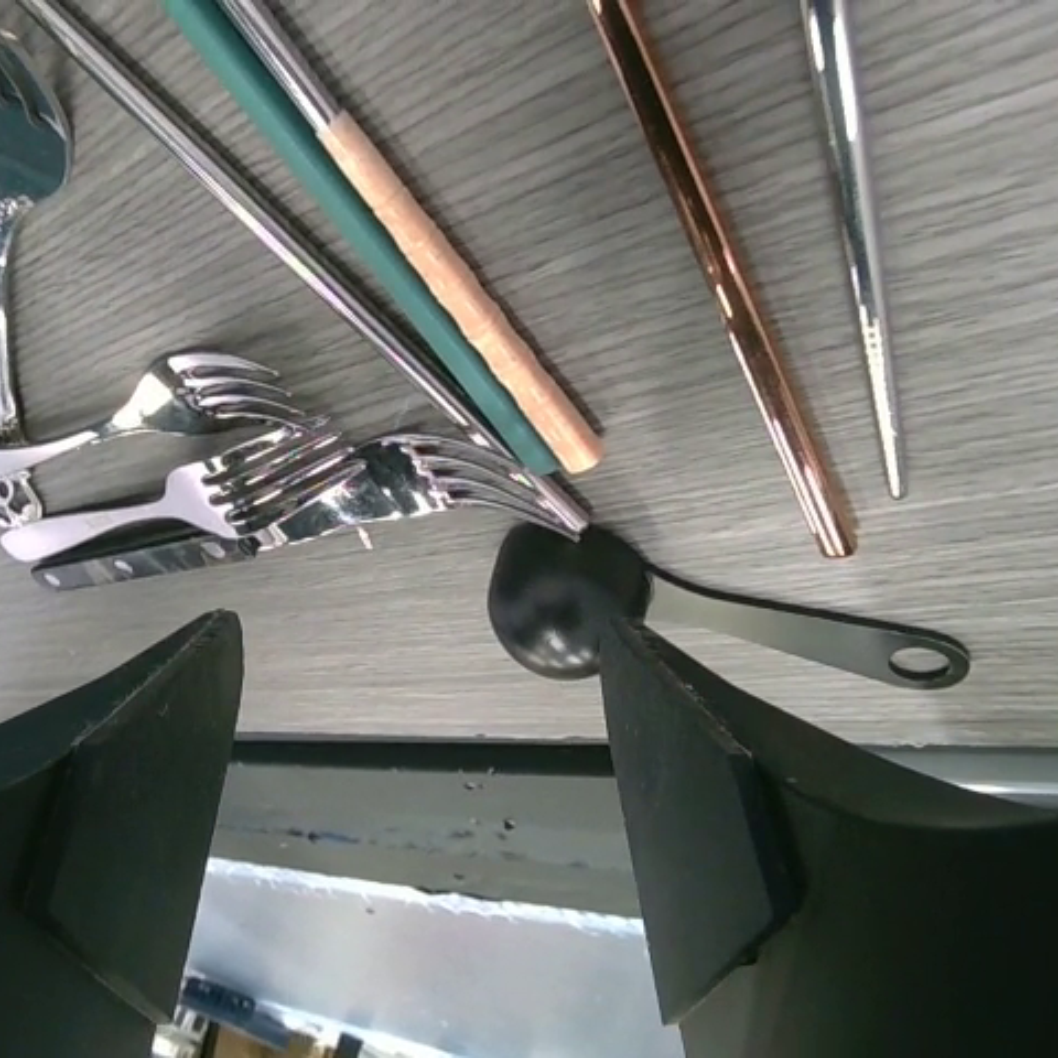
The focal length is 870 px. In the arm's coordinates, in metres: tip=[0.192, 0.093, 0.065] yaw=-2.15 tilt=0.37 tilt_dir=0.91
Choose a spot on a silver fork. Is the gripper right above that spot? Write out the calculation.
Silver fork: pixel (5, 115)
Spot straight below the gripper: (506, 450)
Gap right in the picture ~ -0.103 m
Gap up in the picture ~ 0.055 m
Picture right, in the arm's axes = (cos(yaw), sin(yaw)) = (cos(-2.15), sin(-2.15)) = (-0.547, -0.837)
Picture up, in the arm's axes = (-sin(yaw), cos(yaw)) = (0.837, -0.547)
Move = gap right * picture right + gap up * picture up = -0.103 * (-0.547, -0.837) + 0.055 * (0.837, -0.547) = (0.102, 0.056) m
Goal = tip + move = (0.192, 0.093) + (0.102, 0.056) = (0.294, 0.149) m
Distance to move = sqrt(0.102**2 + 0.056**2) = 0.116 m
Lined up (within 0.02 m)? 0.116 >= 0.02, so no
